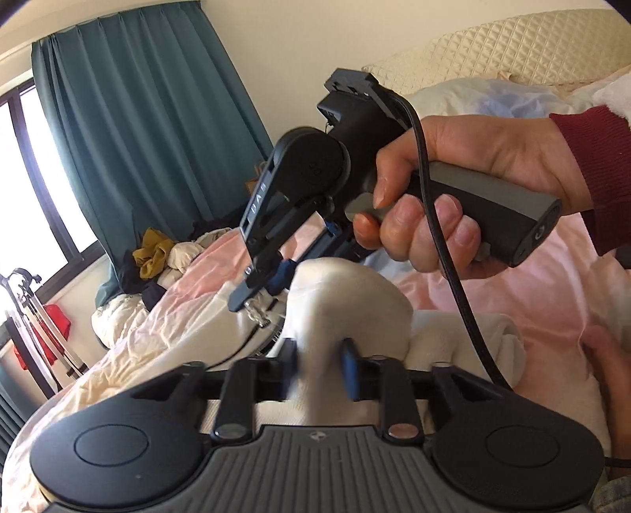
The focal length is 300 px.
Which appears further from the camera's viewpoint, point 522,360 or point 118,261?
point 118,261

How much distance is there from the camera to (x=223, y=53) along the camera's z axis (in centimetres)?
168.5

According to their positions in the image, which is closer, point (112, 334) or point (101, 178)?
point (112, 334)

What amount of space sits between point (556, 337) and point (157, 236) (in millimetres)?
1469

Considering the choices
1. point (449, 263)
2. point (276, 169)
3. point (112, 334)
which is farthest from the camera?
point (112, 334)

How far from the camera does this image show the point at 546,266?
9.42 inches

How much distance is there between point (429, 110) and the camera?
733mm

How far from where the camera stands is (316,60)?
1426 millimetres

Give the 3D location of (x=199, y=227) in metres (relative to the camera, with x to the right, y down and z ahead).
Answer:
(-0.614, -0.242, 1.403)

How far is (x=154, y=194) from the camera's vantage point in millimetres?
1466

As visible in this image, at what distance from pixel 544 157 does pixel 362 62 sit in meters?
1.61

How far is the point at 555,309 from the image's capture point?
0.20 m

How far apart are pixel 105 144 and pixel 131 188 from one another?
325mm

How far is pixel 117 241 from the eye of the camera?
1.25 metres

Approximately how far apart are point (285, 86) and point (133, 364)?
6.171 feet

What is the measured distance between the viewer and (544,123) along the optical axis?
4.33 inches

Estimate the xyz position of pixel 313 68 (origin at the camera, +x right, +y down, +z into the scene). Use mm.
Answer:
(-38, -1249, 1473)

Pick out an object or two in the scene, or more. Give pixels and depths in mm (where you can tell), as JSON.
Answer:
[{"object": "bed", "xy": [552, 284], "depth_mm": 218}, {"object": "white garment", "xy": [351, 300]}]
